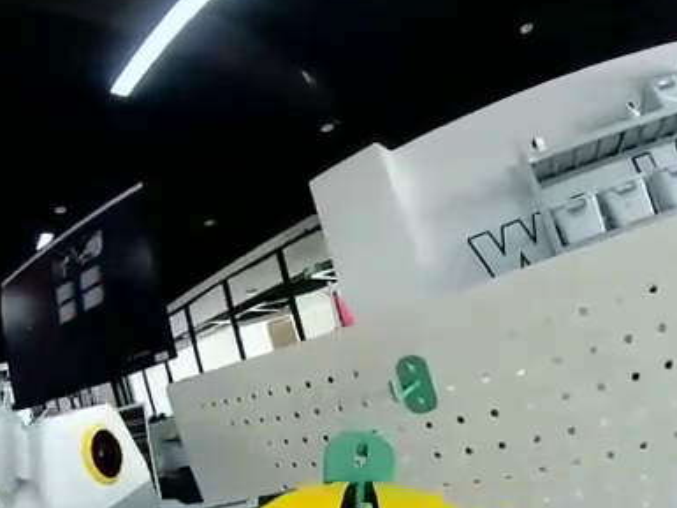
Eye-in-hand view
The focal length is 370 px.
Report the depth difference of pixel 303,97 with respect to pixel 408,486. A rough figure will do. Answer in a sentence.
Along the optical axis, pixel 303,97 is offset behind pixel 408,486 by 2.2 meters.
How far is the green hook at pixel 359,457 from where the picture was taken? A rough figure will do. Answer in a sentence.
Along the camera's viewing axis, the green hook at pixel 359,457 is 0.1 meters out.
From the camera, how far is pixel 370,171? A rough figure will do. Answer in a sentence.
In camera coordinates, pixel 370,171 has a depth of 2.9 meters.
